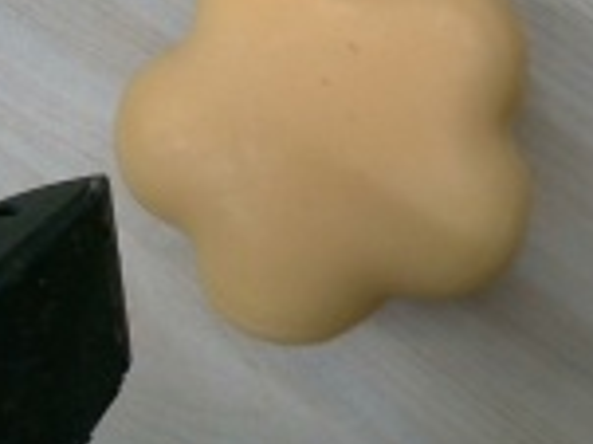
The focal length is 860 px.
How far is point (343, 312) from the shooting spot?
13.2 centimetres

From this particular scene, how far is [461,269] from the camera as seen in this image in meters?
0.13

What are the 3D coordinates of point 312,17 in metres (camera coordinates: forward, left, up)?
(0.129, -0.003, 0.031)

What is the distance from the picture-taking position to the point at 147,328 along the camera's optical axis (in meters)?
0.17

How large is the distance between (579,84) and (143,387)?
3.98 inches

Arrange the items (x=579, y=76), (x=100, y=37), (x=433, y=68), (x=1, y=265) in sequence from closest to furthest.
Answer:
1. (x=1, y=265)
2. (x=433, y=68)
3. (x=579, y=76)
4. (x=100, y=37)

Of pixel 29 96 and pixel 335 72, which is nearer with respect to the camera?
pixel 335 72

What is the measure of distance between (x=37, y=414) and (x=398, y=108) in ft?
0.22

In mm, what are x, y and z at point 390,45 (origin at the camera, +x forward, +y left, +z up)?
(126, -14, 26)

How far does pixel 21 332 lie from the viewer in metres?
0.08

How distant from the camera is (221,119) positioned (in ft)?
0.43

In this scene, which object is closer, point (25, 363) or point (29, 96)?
point (25, 363)

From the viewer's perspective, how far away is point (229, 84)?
0.13 m

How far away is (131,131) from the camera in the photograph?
13.9 centimetres

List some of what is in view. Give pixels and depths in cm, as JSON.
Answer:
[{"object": "soap", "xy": [331, 131], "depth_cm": 12.8}]

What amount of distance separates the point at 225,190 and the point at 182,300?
4.5 cm

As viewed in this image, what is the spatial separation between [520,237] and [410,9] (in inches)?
1.51

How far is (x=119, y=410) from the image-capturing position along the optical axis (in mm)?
177
